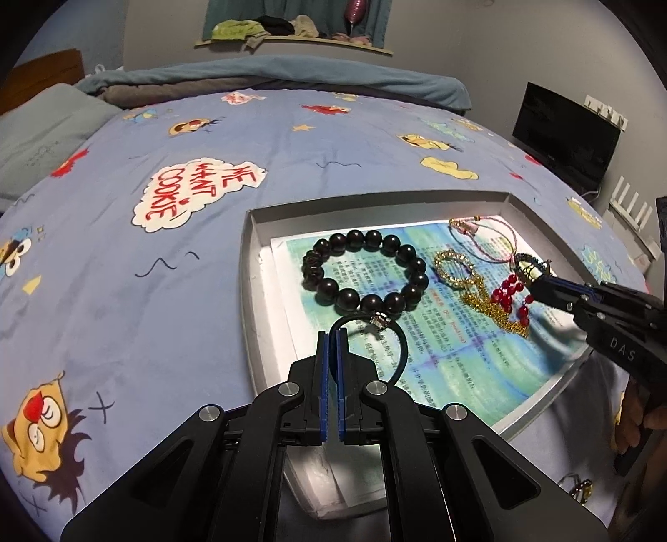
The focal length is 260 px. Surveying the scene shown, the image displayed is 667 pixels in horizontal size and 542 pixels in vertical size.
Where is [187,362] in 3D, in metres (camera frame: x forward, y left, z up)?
(0.122, 0.083, -0.049)

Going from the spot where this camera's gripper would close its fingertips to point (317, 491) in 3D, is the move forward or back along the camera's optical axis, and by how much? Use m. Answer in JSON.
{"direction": "back", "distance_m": 0.044}

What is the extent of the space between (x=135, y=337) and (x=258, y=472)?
138 millimetres

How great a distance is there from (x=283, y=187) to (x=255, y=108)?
0.454m

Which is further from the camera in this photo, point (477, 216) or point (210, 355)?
point (477, 216)

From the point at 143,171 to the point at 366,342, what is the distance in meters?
0.364

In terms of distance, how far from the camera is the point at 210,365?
0.407 feet

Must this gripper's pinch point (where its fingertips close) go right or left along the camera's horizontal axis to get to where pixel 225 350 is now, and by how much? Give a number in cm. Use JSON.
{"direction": "left", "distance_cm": 6.1}

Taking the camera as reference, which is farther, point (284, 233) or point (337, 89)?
point (337, 89)

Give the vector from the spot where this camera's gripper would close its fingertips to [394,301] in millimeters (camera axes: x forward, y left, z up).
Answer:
(25, -38, 19)

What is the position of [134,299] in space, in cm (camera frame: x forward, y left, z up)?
(14.1, 14.2, -1.7)

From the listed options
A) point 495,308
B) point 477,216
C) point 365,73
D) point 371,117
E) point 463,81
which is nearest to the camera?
point 495,308

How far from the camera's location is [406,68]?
5.493 feet

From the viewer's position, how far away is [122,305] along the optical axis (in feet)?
0.446

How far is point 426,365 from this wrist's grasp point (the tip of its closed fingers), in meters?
0.058

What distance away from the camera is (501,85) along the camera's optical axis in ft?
4.011

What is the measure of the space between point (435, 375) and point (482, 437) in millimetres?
88

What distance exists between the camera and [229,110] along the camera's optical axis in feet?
1.633

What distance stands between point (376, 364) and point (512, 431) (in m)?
0.098

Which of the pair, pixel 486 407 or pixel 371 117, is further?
pixel 371 117

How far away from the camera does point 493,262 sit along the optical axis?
0.206 m

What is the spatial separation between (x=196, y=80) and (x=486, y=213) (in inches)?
40.70

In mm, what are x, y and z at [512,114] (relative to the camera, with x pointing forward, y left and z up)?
(1207, -1267, 1141)

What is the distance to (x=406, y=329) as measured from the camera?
0.505ft

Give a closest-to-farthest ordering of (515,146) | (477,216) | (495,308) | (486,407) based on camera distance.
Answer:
1. (486,407)
2. (495,308)
3. (477,216)
4. (515,146)

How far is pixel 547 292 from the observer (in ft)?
0.459

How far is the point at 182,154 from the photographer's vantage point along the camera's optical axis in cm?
30.8
